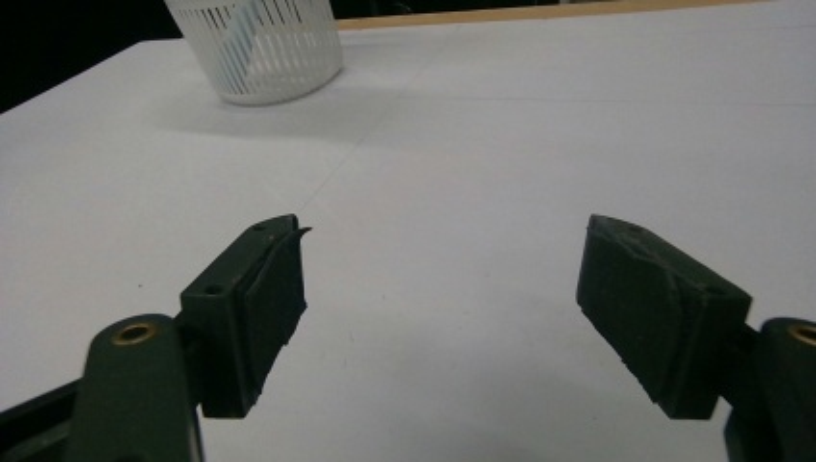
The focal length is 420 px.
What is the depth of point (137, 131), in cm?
37.0
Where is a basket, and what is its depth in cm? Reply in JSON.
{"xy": [260, 47], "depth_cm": 31.8}
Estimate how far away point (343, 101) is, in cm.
33.2
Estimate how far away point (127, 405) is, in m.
0.051
